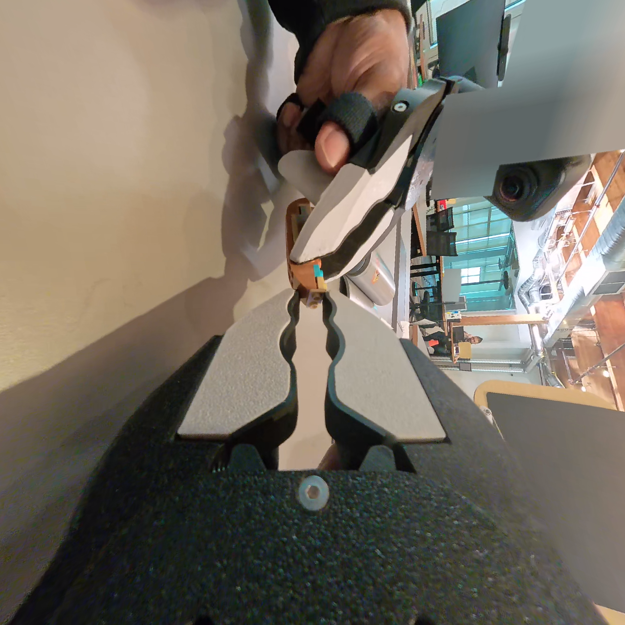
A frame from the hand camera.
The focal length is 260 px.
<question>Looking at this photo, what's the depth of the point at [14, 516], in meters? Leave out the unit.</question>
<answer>0.080</answer>
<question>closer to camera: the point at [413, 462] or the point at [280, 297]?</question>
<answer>point at [413, 462]</answer>
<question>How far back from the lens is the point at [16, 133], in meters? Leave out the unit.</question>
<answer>0.085</answer>
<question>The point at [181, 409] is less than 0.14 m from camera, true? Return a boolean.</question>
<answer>true</answer>
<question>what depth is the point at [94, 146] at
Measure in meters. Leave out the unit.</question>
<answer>0.104</answer>
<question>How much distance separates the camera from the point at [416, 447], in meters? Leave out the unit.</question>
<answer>0.062</answer>
